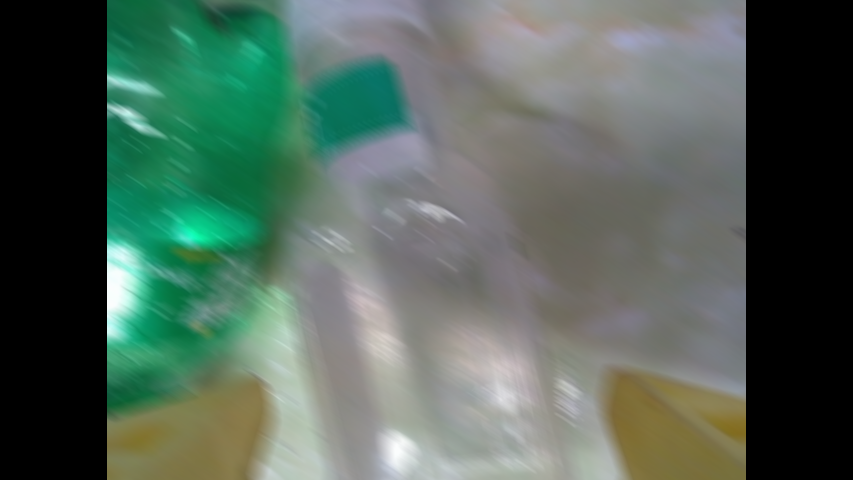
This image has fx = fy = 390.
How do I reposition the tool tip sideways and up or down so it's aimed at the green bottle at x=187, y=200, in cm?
left by 6.9 cm, then up by 3.7 cm
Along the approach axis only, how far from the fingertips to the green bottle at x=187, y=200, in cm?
3.2 cm
